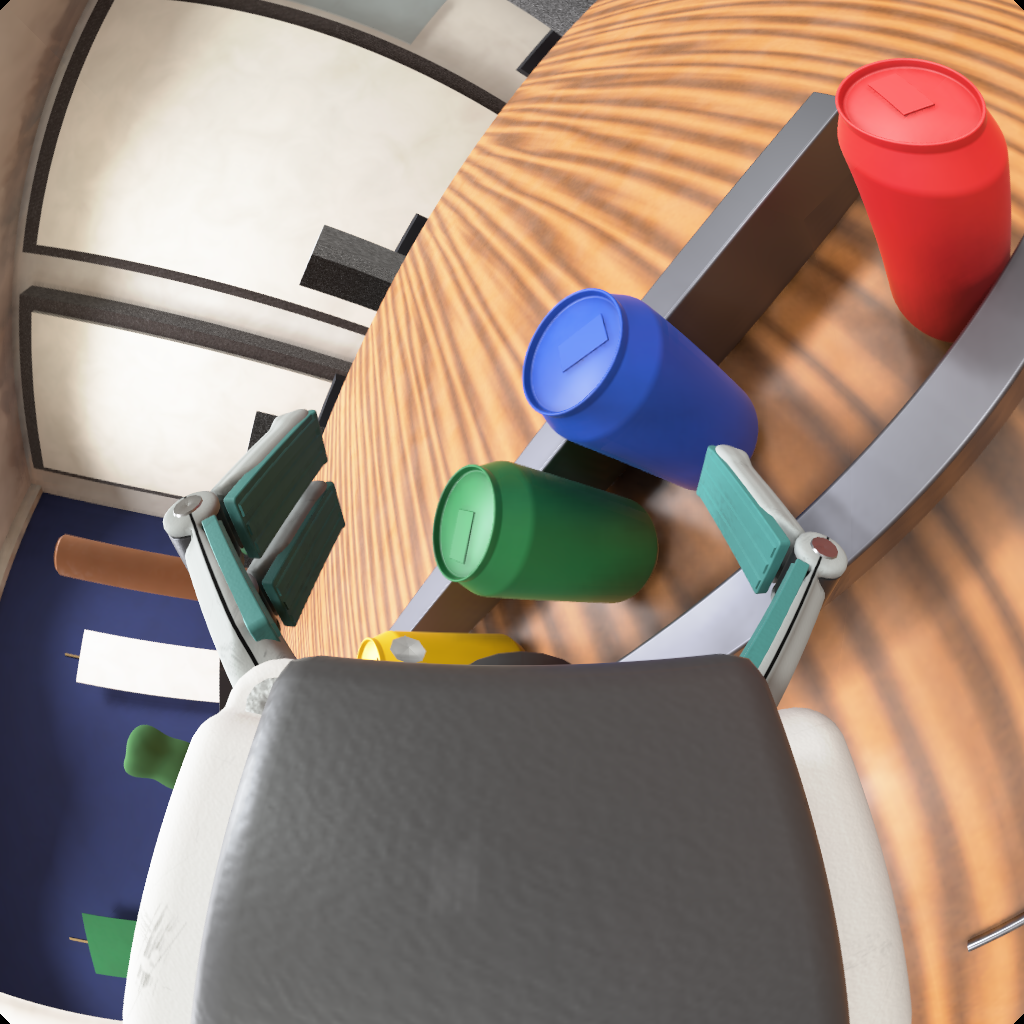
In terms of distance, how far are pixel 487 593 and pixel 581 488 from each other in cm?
7.1

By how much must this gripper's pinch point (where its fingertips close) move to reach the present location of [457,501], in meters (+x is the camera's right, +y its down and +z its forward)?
(-0.028, 0.009, 0.076)

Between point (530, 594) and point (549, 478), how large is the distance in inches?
2.19

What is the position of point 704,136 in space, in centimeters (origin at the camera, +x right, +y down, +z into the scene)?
(16.5, -32.3, 24.5)

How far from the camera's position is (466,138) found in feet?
7.669

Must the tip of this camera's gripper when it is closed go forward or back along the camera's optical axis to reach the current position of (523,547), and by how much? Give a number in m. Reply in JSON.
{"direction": "forward", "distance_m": 0.047}

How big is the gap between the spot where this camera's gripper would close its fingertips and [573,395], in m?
0.042

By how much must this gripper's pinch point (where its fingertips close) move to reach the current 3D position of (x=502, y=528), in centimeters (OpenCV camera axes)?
(-0.5, 2.1, 4.5)

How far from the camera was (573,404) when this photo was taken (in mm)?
153

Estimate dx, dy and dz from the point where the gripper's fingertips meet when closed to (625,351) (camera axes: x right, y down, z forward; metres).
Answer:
(0.037, -0.041, 0.005)

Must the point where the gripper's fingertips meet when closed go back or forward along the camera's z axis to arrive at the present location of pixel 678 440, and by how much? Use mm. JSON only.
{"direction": "forward", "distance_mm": 34}

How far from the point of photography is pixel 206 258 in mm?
2328

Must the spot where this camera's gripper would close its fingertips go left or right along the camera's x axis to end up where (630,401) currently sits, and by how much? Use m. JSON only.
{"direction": "right", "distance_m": 0.040}

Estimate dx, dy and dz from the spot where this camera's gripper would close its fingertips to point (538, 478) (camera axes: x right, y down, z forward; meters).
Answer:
(0.011, -0.001, 0.064)

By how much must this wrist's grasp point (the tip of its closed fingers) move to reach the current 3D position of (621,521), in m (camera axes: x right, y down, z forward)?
(0.055, 0.019, 0.087)

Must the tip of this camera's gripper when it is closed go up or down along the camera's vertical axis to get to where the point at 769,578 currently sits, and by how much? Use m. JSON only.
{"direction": "down", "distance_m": 0.031}

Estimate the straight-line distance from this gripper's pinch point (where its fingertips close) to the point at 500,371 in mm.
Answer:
325

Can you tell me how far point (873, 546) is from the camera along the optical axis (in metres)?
0.112

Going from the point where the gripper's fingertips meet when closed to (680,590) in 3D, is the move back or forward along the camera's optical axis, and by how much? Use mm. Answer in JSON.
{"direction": "forward", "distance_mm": 99}

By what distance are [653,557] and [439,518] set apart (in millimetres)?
120
